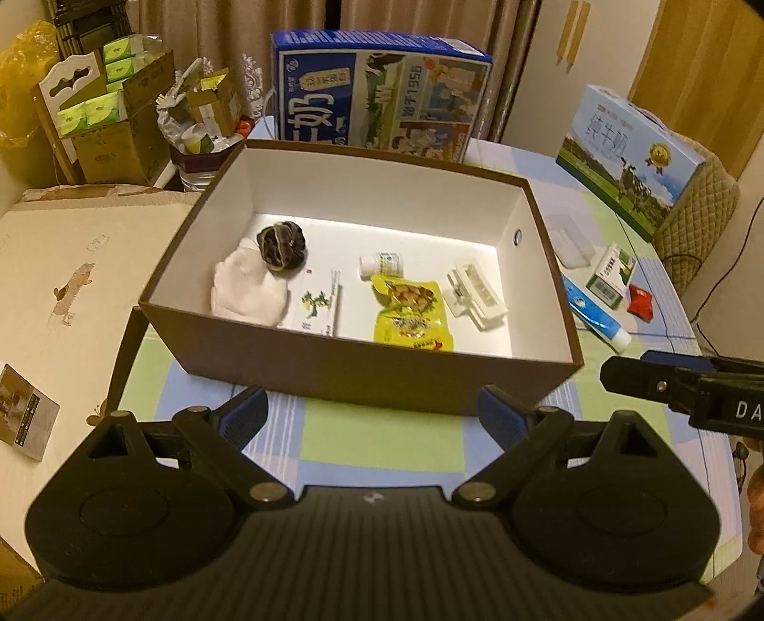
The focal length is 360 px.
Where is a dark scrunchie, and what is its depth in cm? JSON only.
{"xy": [281, 249], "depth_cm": 36.4}
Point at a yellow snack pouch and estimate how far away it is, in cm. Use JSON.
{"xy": [411, 311], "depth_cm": 36.9}
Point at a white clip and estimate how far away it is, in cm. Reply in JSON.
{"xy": [474, 293], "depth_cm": 37.9}
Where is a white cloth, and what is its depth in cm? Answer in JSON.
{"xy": [249, 291], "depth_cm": 34.0}
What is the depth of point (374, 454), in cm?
29.1
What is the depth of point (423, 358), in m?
0.235
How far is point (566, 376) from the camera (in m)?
0.244
